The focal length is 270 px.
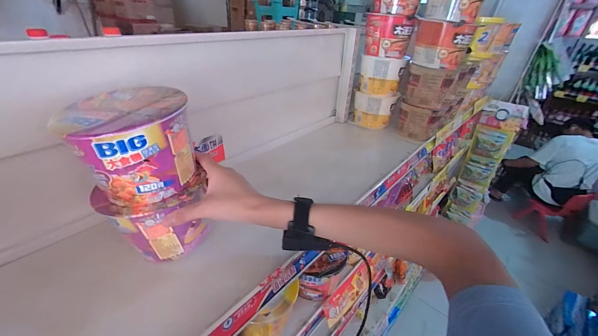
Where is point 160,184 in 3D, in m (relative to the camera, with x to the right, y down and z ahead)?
(-0.169, 0.020, 0.332)

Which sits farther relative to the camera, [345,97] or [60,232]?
[345,97]

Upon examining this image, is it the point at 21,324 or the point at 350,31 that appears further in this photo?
the point at 350,31

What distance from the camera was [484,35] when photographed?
936mm

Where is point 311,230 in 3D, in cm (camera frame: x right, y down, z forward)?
(1.6, 7.9, 34.6)

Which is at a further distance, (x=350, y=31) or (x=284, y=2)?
(x=284, y=2)

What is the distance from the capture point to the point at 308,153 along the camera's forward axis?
696mm

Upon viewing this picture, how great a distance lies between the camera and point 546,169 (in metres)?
1.898

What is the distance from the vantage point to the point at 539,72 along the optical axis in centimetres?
122.9

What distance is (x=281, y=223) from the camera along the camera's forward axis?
34.9 centimetres

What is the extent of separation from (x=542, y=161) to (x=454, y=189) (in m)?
1.037

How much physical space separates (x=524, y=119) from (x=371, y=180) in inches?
47.66

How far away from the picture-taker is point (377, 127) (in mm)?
861

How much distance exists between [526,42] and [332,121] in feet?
3.599

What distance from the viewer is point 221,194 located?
1.143ft

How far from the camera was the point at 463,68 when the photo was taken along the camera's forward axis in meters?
0.797

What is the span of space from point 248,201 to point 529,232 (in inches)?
89.84

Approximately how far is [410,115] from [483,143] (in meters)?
0.884

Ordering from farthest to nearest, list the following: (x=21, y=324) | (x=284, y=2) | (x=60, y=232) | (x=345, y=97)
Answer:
(x=284, y=2)
(x=345, y=97)
(x=60, y=232)
(x=21, y=324)

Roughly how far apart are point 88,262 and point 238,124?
1.221 feet

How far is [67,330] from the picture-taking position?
1.084 feet

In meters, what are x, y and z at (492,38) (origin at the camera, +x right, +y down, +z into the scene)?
(0.684, -0.456, 0.958)

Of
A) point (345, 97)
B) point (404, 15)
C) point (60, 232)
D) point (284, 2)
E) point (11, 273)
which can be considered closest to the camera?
point (11, 273)
